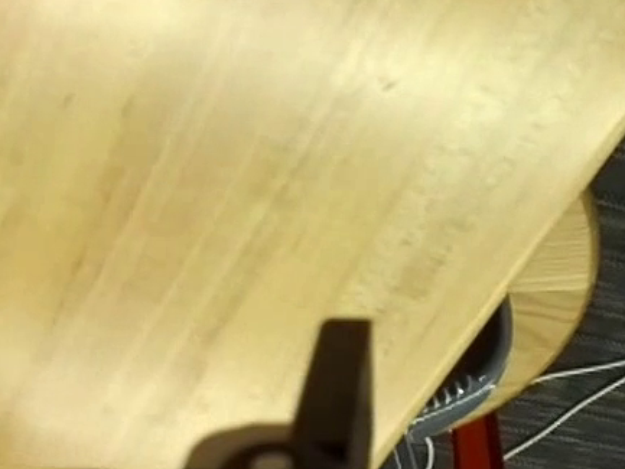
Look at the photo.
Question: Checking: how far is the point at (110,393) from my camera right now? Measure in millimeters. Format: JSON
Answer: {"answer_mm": 370}

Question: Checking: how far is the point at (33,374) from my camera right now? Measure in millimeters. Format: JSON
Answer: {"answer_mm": 366}

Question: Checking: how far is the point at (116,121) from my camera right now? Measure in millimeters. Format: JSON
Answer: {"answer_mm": 313}

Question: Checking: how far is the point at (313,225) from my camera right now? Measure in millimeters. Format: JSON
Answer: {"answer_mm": 332}

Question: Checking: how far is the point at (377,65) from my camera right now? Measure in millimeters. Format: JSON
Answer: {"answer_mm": 302}

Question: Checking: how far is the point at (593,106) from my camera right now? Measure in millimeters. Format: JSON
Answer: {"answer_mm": 308}

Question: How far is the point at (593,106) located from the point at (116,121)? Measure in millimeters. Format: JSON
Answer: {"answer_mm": 139}

